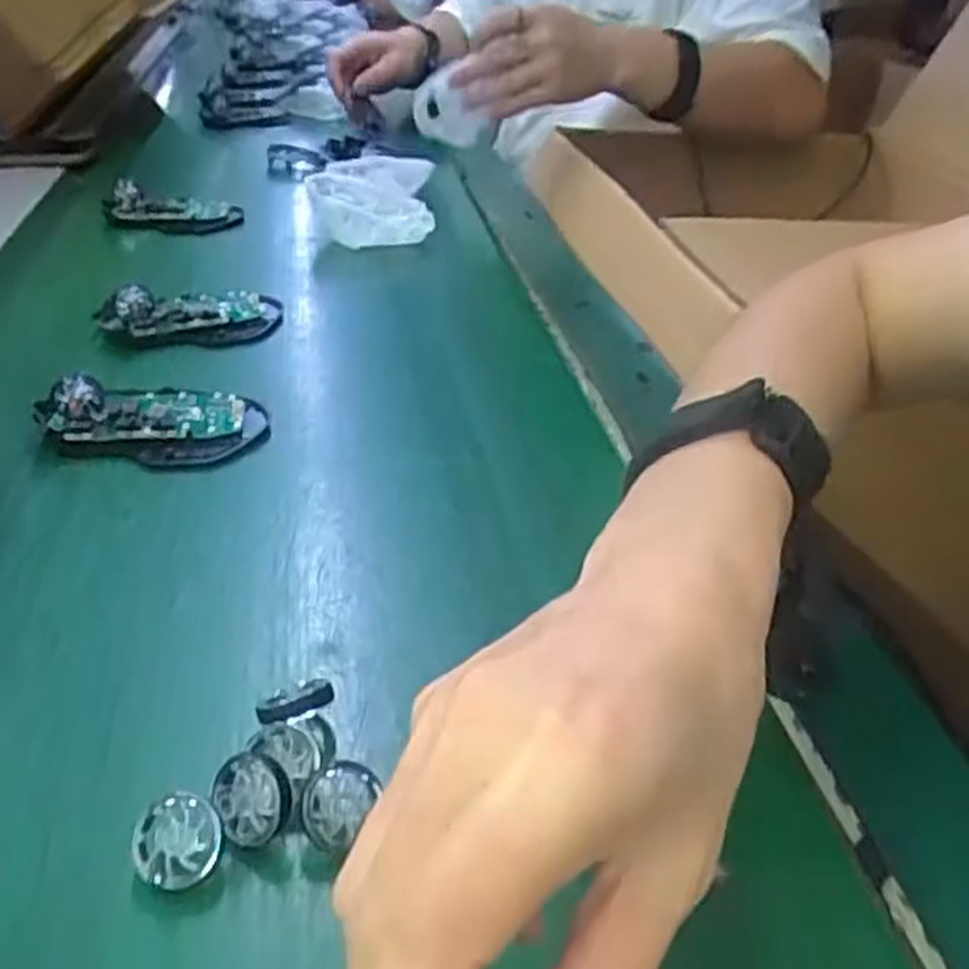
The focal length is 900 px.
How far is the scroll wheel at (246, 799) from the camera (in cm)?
26.8
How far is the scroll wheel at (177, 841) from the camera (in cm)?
26.3
